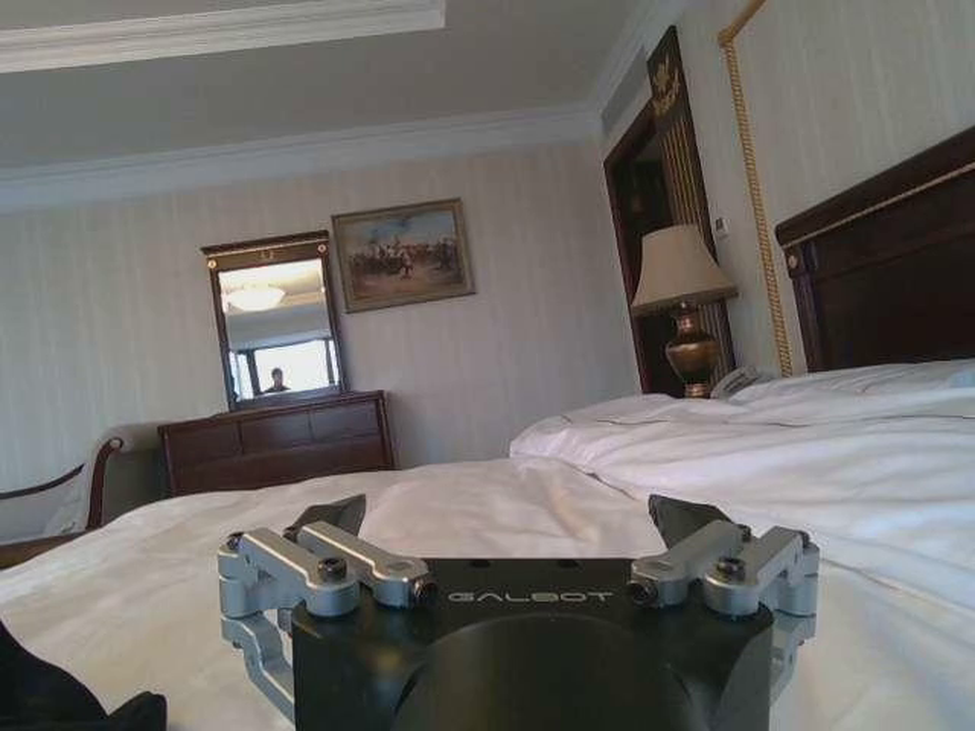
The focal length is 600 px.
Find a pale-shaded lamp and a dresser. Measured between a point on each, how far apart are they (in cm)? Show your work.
Pale-shaded lamp: pixel (681, 277), depth ≈ 232.8 cm
Dresser: pixel (252, 448), depth ≈ 306.6 cm
Difference in the image plane ≈ 210.6 cm
Depth difference = 306.6 - 232.8 = 73.8 cm
Total distance = sqrt(difference in the image plane^2 + depth difference^2) = sqrt(210.6^2 + 73.8^2) = 223.2 cm
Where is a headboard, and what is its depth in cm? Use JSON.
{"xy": [881, 255], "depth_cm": 162.0}
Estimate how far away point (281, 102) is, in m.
3.161
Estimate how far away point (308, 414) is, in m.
3.097
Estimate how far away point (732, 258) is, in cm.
244.4
